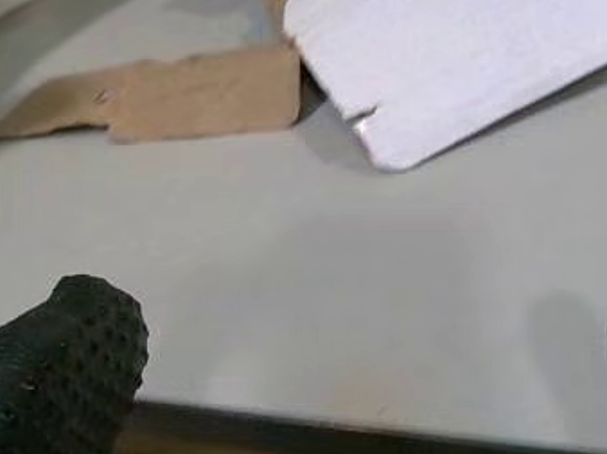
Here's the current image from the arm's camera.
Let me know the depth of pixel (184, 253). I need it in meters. 0.201 metres.
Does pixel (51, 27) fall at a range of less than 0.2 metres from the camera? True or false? False.
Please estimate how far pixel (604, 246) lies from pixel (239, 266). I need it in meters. 0.090 metres.
